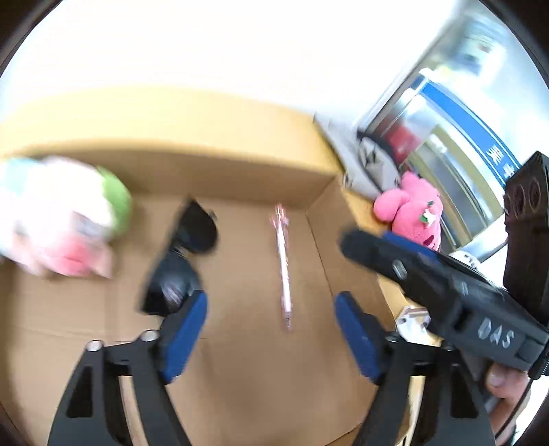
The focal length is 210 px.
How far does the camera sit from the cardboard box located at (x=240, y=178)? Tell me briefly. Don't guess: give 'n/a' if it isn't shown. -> Depth: 11 in.
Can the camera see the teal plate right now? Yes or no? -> No
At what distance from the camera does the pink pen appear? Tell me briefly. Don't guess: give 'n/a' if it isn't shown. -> Its depth is about 10 in.
